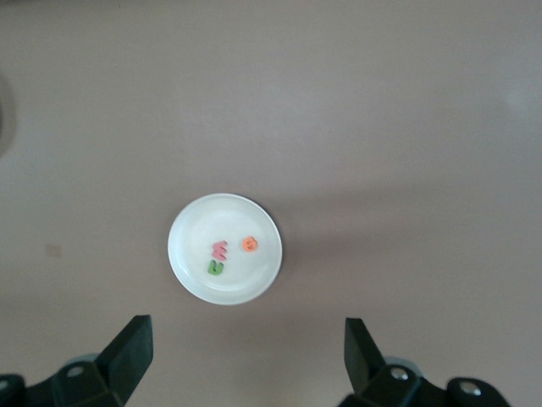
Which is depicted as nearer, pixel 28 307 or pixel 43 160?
pixel 43 160

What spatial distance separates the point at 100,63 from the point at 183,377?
23.41 inches

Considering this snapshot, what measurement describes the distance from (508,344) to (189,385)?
0.601 meters

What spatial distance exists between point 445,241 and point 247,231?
34.8cm

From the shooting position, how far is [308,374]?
0.617m

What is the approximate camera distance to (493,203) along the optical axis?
0.557 metres

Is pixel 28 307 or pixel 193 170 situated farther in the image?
pixel 28 307

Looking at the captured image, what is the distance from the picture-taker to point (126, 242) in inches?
23.56

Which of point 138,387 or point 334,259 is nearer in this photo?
point 334,259

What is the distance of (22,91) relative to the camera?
565mm

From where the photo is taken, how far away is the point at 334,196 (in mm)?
568

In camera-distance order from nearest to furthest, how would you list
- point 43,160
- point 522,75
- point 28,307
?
point 522,75 < point 43,160 < point 28,307

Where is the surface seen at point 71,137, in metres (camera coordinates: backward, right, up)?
(-0.573, -0.356, 0.118)

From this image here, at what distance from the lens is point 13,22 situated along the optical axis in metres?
0.550

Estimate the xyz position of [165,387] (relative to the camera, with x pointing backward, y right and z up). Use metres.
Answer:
(-0.638, -0.211, -0.358)

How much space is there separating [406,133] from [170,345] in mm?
578

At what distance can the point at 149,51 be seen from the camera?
21.49 inches

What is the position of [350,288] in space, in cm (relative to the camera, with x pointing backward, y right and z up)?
(-59.1, 13.9, -15.1)

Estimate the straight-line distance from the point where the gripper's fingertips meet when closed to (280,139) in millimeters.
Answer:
430

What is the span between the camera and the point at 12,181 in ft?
1.934

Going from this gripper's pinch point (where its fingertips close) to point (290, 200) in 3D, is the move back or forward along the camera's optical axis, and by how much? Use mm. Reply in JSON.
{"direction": "forward", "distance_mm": 409}

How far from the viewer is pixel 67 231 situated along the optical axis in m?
0.600

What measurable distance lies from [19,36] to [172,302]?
0.529 metres

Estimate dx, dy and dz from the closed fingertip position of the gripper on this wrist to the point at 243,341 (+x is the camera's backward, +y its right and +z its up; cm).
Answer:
(-45.2, -4.5, -19.7)

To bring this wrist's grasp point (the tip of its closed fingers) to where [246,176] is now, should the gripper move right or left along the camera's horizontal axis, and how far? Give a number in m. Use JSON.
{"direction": "left", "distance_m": 0.036}

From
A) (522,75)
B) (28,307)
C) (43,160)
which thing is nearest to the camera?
(522,75)

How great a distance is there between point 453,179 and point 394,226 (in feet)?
0.416
